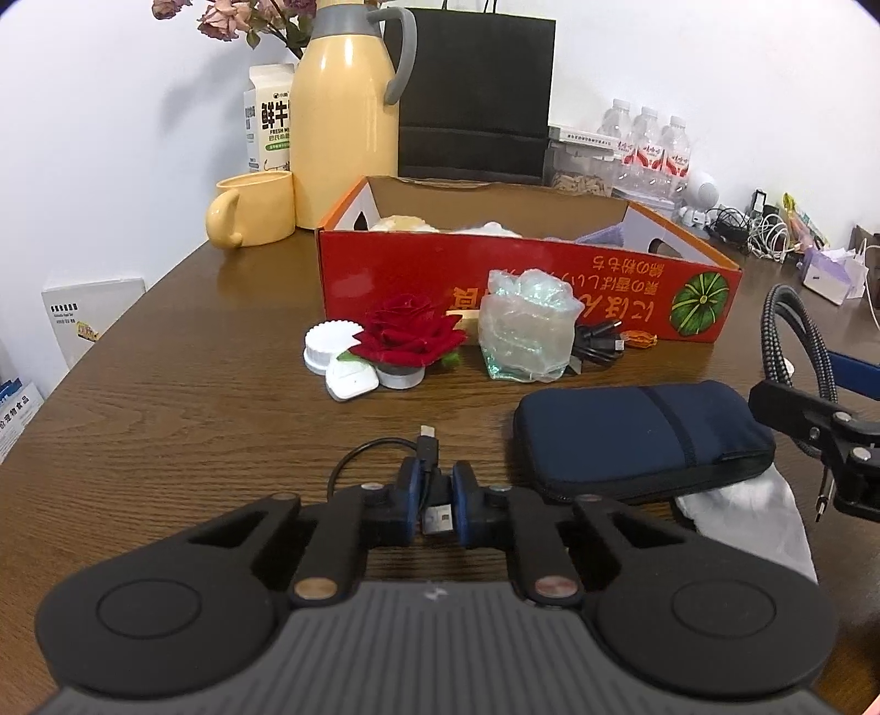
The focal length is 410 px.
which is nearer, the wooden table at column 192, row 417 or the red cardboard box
The wooden table.
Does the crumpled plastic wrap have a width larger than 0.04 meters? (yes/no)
Yes.
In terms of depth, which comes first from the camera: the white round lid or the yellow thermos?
The white round lid.
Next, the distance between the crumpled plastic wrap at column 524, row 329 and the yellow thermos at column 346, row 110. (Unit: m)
0.352 meters.
